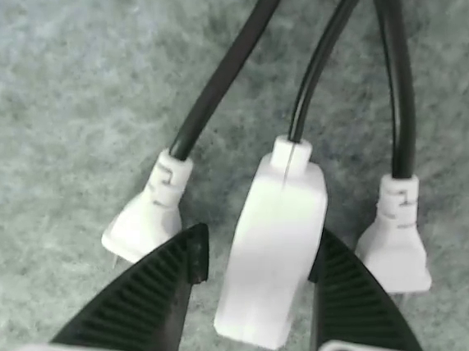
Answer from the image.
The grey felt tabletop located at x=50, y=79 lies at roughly 11 centimeters from the camera.
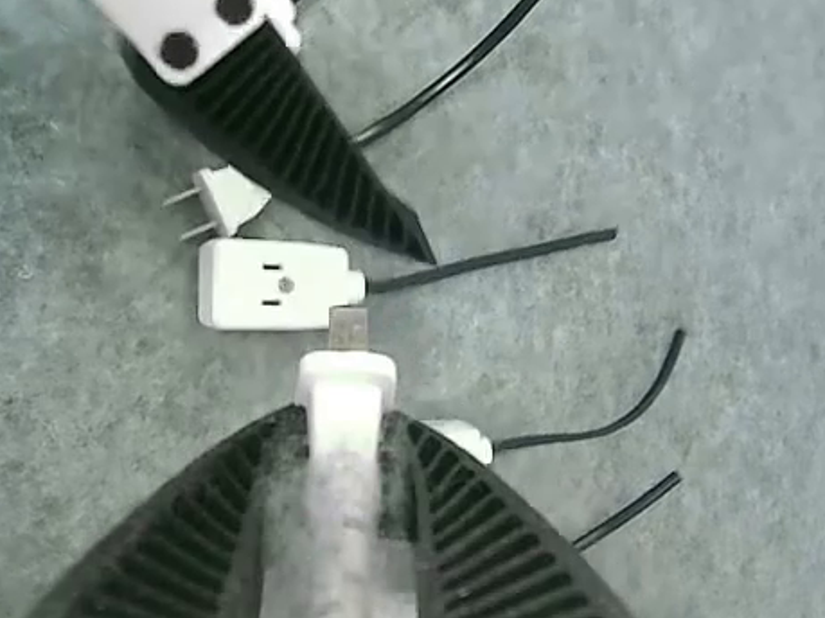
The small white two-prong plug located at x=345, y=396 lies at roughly 12 centimeters from the camera.
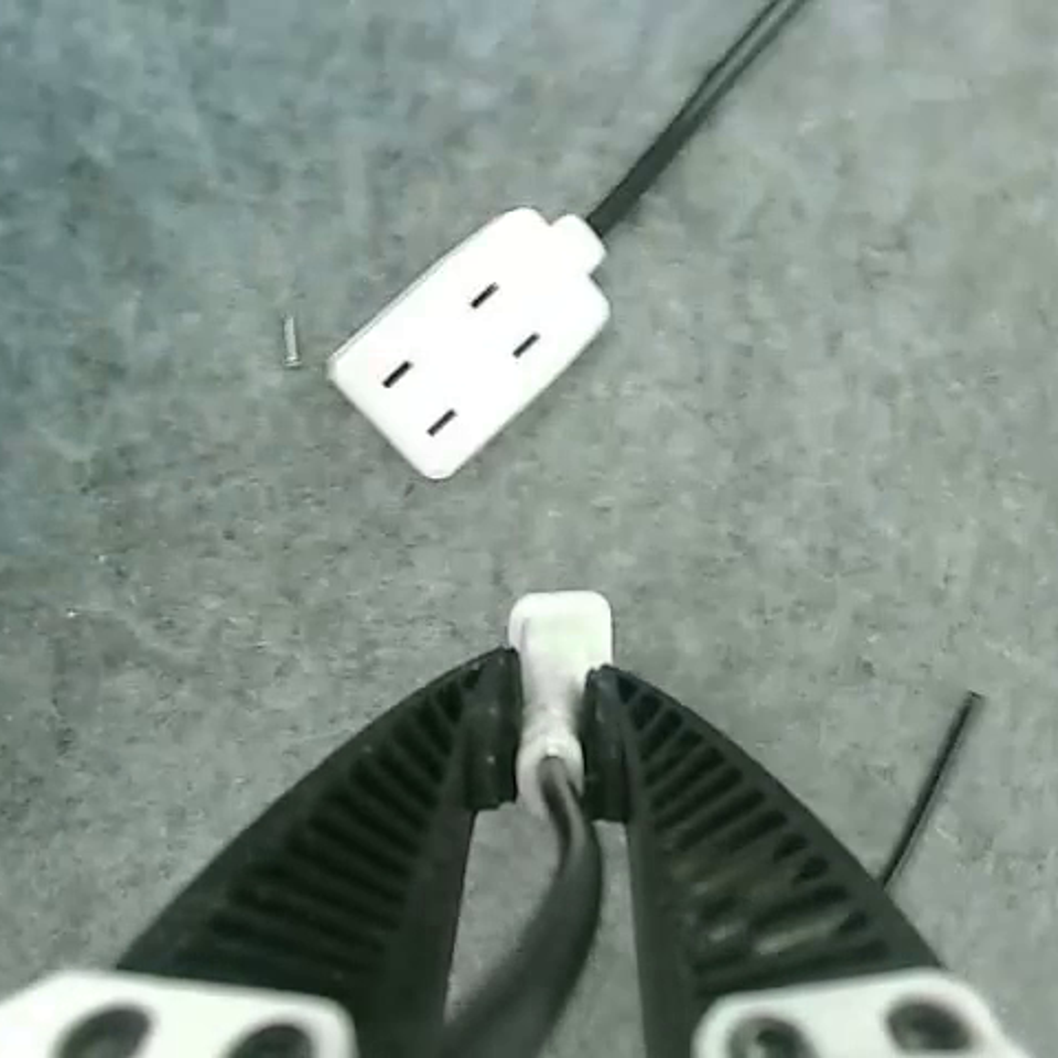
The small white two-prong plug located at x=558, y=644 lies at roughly 15 centimeters from the camera.
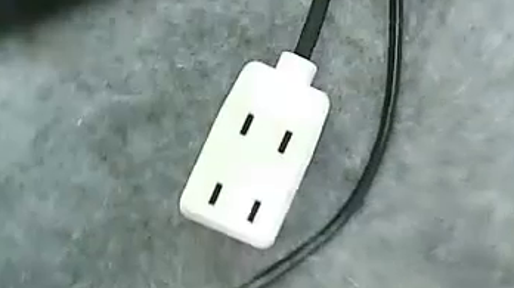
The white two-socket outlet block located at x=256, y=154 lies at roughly 19 centimeters from the camera.
